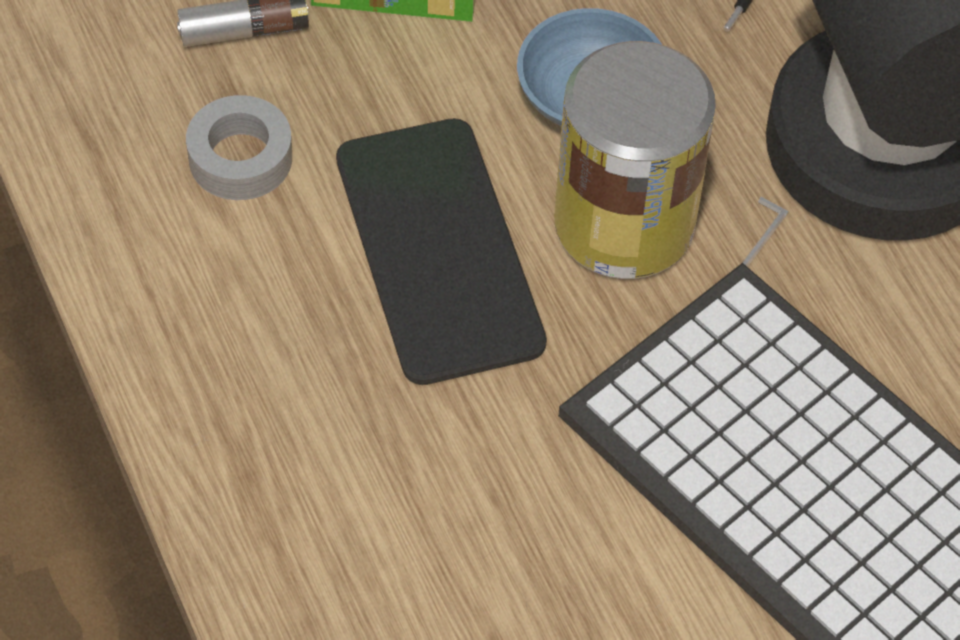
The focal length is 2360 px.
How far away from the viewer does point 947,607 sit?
1.106 metres

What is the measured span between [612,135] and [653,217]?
0.059 meters

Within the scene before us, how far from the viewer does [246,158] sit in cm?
126.1

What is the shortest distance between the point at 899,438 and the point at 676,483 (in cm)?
11.4

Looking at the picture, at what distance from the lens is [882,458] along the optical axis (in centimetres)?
114.9

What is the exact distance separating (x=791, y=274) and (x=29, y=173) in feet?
1.329

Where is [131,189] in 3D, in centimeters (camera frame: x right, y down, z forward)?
(-18.4, -6.9, 124.8)

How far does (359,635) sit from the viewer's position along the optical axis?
3.642ft

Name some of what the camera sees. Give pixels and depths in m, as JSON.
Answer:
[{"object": "hex key", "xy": [768, 231], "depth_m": 1.238}]

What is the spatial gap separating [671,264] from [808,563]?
18.5 cm

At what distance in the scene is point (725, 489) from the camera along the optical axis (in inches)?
44.94

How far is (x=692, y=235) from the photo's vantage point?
48.28 inches

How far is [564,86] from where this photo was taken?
50.67 inches

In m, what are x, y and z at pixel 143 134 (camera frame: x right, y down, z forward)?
(-0.181, -0.100, 1.268)

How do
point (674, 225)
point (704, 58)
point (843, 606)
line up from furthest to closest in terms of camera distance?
1. point (704, 58)
2. point (674, 225)
3. point (843, 606)

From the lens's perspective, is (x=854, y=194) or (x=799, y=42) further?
(x=799, y=42)

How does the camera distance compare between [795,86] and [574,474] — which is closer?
[574,474]

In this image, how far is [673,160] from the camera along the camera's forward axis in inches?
44.84
